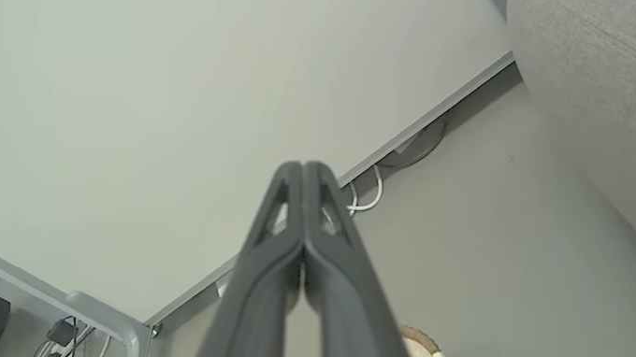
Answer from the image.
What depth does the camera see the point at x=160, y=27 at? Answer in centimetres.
Its depth is about 62.0 centimetres.
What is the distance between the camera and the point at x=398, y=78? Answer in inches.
The depth is 28.4 inches.
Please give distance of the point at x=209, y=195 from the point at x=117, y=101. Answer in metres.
~0.224 metres
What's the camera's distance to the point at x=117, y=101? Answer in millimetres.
The camera is 674 millimetres from the point at x=117, y=101.
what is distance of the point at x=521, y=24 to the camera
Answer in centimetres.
The camera is 39.0 centimetres from the point at x=521, y=24.
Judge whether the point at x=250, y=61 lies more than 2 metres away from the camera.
Nope.
